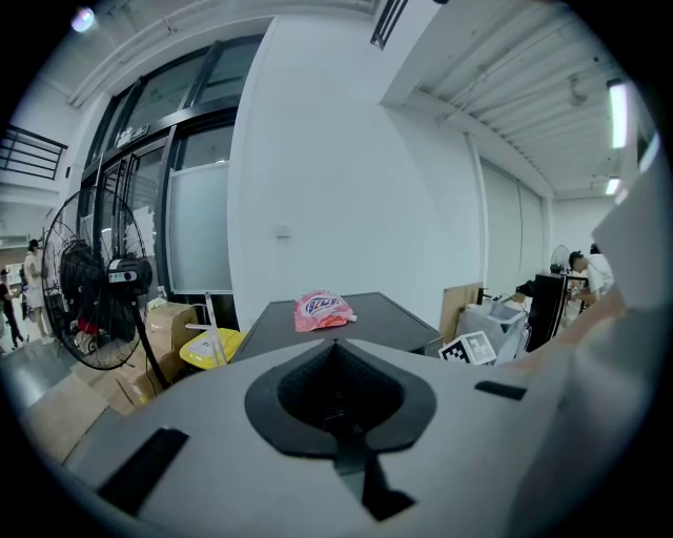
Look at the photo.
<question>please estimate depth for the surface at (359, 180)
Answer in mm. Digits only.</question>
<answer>1045</answer>
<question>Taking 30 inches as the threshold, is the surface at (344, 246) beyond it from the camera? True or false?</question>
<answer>True.</answer>
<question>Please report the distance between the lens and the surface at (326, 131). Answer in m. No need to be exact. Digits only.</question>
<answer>0.96</answer>
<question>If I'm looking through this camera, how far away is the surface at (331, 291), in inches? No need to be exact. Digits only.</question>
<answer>43</answer>
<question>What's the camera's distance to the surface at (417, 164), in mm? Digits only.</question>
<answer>1111</answer>
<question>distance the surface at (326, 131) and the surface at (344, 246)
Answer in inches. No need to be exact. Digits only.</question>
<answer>34</answer>
